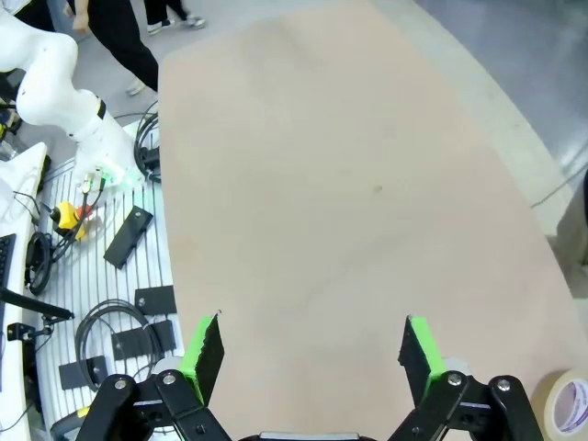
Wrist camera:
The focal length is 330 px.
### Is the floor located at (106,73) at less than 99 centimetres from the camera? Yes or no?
no

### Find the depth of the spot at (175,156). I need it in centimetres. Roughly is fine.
61 centimetres

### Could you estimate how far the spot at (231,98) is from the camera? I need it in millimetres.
645 millimetres

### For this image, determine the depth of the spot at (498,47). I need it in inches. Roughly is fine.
71 inches

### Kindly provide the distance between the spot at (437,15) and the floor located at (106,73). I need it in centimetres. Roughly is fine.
273 centimetres

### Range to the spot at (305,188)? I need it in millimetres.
531 millimetres

